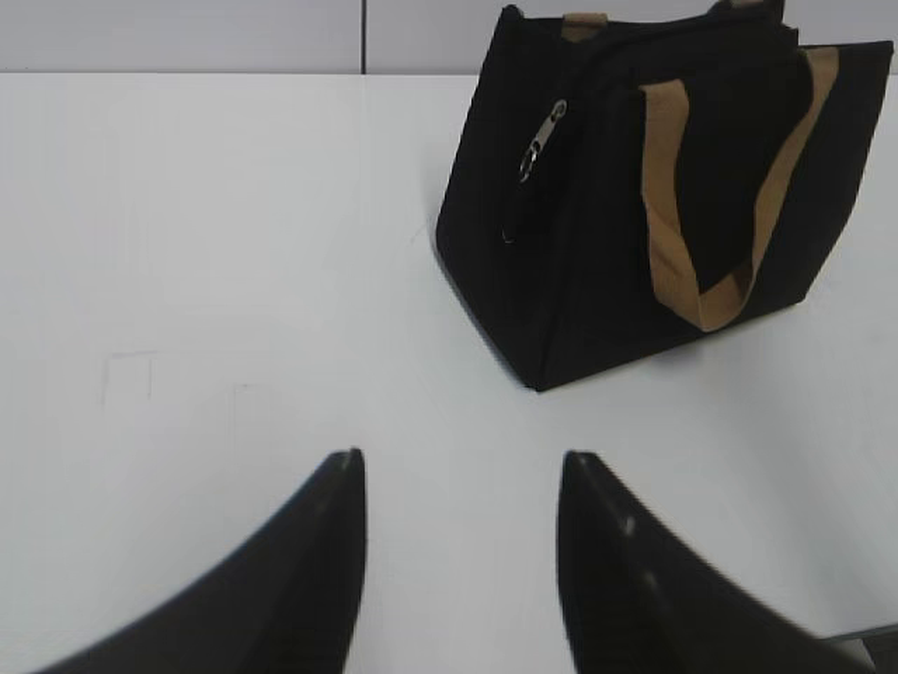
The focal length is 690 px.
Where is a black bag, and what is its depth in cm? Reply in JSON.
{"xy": [618, 211], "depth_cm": 33.9}
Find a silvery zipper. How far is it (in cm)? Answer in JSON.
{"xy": [543, 141], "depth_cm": 34.6}
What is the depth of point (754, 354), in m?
0.461
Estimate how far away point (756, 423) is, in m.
0.424
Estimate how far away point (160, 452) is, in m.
0.387
